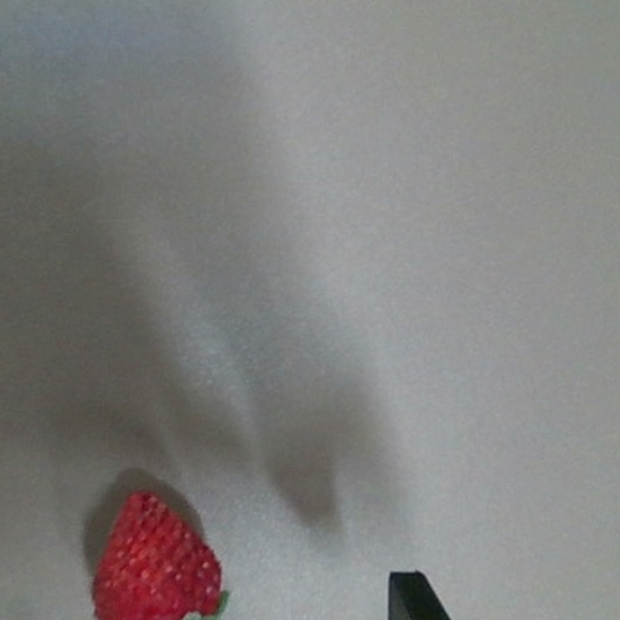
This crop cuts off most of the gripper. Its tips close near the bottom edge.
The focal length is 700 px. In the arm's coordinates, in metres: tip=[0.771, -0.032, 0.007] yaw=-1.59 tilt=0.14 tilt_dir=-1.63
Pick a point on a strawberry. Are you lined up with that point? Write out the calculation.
Strawberry: pixel (159, 597)
Where the gripper would land: (186, 602)
Gap right in the image: about -0.007 m
Gap up in the image: about 0.009 m
Image right, in the arm's axes = (cos(yaw), sin(yaw)) = (cos(-1.59), sin(-1.59)) = (-0.019, -1.000)
Image up, in the arm's axes = (-sin(yaw), cos(yaw)) = (1.000, -0.019)
Move = gap right * image right + gap up * image up = -0.007 * (-0.019, -1.000) + 0.009 * (1.000, -0.019) = (0.009, 0.007) m
New position = tip + move = (0.771, -0.032) + (0.009, 0.007) = (0.780, -0.025) m
Distance to move = sqrt(0.009^2 + 0.007^2) = 0.011 m
Lined up (within 0.02 m)? 0.011 < 0.02, so yes
